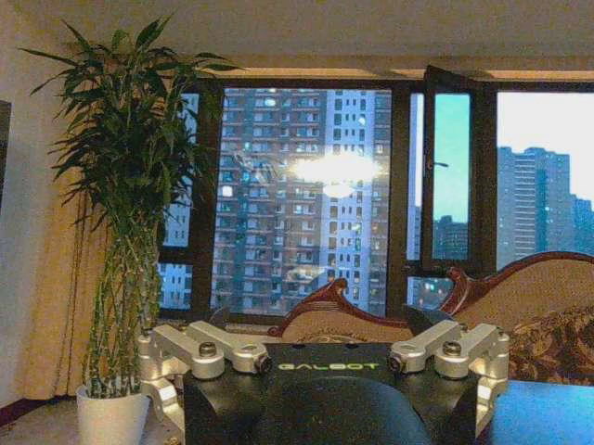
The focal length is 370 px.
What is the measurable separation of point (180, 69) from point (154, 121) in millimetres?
313

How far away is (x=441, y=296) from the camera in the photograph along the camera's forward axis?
8.007ft

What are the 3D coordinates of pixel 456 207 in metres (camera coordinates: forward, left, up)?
(2.444, -1.067, 0.130)

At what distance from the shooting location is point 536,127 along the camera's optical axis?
8.134ft

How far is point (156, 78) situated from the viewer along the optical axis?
5.890 feet

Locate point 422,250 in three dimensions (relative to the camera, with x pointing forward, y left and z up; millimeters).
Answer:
(2273, -783, -151)

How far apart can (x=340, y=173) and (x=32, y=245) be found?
1.92 metres

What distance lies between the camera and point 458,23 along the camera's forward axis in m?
1.86

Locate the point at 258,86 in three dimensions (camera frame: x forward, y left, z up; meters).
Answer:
(2.608, 0.275, 1.001)

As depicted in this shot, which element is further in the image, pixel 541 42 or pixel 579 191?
pixel 579 191

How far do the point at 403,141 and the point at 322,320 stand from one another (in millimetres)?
1471

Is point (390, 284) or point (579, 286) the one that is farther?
point (390, 284)

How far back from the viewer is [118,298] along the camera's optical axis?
5.365 feet

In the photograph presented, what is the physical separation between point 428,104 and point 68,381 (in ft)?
9.06

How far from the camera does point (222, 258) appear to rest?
2.58 m

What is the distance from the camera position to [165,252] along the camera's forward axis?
251.5cm

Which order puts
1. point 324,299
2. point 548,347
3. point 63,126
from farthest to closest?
point 63,126
point 324,299
point 548,347

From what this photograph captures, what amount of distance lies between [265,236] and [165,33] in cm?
137.2

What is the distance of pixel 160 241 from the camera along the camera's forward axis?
184.1 cm

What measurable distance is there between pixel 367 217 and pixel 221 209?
1025mm

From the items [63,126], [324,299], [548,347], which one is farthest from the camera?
[63,126]

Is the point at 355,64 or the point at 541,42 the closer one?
the point at 541,42

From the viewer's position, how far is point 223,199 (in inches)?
102.34
